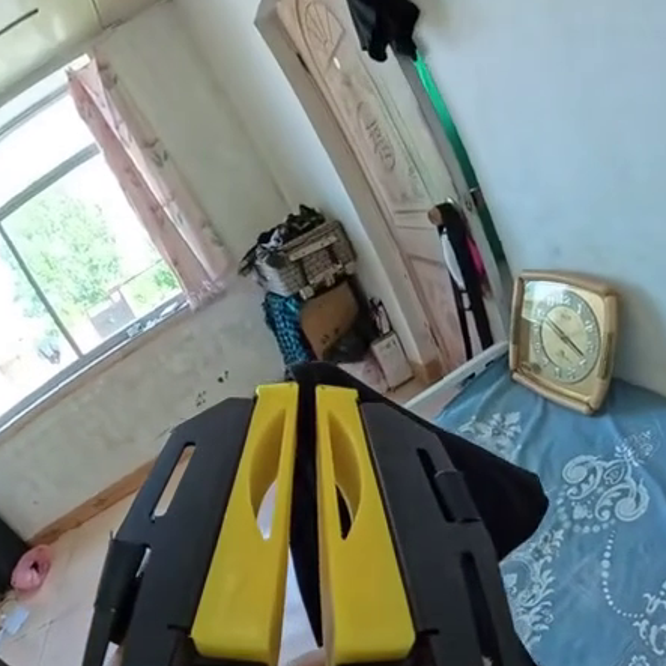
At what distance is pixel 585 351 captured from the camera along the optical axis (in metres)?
0.943

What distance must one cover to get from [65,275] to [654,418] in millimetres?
3338

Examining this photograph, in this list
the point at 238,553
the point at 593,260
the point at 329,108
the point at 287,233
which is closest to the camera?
the point at 238,553

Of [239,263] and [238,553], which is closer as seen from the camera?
[238,553]

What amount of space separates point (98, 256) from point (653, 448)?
3.202 m

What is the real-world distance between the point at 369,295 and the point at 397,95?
1351 millimetres

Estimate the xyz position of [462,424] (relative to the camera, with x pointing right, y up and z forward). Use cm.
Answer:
(36.4, -24.7, 113.3)

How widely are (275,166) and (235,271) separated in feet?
2.474

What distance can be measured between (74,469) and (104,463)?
270 mm

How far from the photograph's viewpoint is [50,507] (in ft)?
9.184

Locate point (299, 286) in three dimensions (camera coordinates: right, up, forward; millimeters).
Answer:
(-173, 247, 2223)

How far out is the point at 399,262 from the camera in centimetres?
205.1

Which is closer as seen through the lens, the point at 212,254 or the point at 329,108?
the point at 329,108

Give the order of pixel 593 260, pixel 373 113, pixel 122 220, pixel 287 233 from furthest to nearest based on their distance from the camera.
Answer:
1. pixel 122 220
2. pixel 287 233
3. pixel 373 113
4. pixel 593 260

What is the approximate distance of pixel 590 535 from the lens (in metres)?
0.652

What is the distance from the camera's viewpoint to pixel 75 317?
2.775 m

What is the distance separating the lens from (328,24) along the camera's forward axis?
133.0 cm

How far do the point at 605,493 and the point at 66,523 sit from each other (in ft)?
12.232

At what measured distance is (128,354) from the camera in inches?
110.80

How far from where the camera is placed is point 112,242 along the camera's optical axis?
108.52 inches

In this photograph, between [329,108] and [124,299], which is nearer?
[329,108]

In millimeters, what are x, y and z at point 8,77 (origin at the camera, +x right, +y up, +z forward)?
(-2089, 1809, 2060)

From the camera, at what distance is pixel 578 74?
2.251 ft
